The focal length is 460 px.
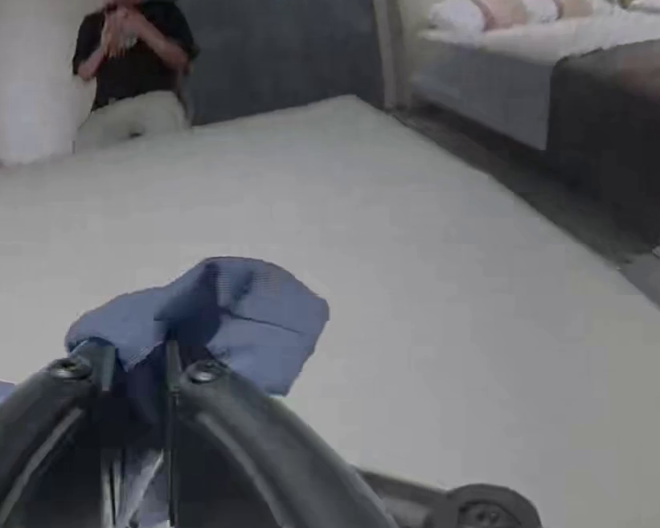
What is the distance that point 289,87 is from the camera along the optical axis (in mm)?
2892

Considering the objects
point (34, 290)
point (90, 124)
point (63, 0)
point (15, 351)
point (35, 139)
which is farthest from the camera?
point (35, 139)

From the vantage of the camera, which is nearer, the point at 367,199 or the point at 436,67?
the point at 367,199

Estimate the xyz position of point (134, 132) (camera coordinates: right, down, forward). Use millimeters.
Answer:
(-690, -465, 1478)

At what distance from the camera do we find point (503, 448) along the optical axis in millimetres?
390

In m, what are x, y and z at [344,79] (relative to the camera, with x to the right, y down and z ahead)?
(0.146, -1.224, 2.980)

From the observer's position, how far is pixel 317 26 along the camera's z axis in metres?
2.739

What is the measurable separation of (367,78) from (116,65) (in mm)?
1925

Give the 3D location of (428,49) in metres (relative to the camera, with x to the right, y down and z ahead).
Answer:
(0.670, -1.221, 2.585)

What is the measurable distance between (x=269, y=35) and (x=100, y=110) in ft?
5.139

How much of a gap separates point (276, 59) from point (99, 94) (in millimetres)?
1482

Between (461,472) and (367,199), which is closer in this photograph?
(461,472)

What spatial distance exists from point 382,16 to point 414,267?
2.729 meters

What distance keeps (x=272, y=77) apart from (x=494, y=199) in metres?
2.427

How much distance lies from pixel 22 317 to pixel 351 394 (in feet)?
1.500

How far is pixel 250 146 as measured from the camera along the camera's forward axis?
3.646ft

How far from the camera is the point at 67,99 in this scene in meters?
2.420

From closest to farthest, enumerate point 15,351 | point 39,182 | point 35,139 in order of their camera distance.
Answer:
point 15,351 → point 39,182 → point 35,139

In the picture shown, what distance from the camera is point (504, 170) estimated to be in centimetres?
208.9

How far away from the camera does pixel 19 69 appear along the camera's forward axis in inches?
87.13

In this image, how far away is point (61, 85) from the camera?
236.5 centimetres

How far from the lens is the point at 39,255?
2.263 feet

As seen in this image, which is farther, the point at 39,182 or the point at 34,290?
the point at 39,182
